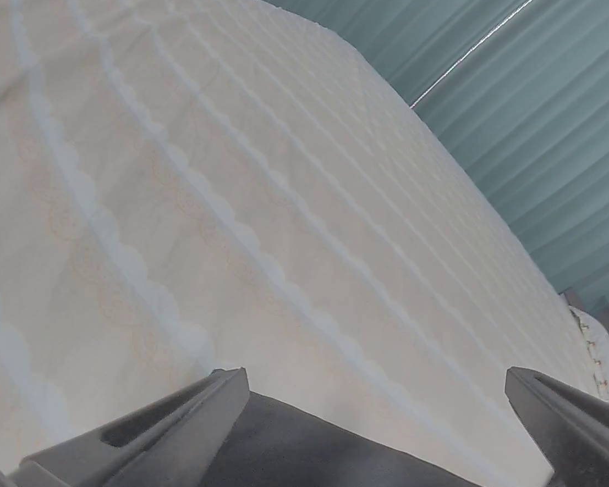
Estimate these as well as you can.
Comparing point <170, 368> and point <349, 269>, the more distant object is point <349, 269>.
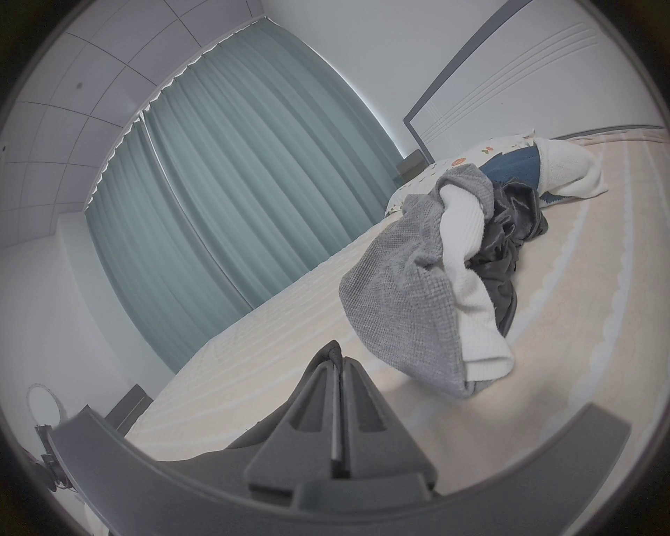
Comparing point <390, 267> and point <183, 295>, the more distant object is point <183, 295>.
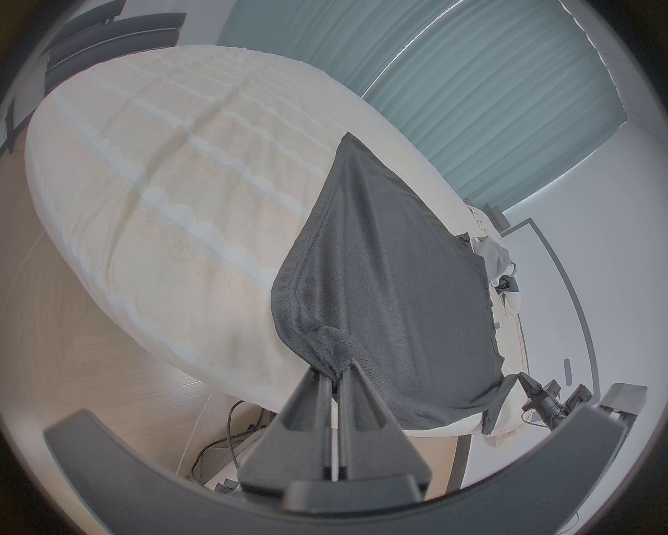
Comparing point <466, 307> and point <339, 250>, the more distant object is point <466, 307>.
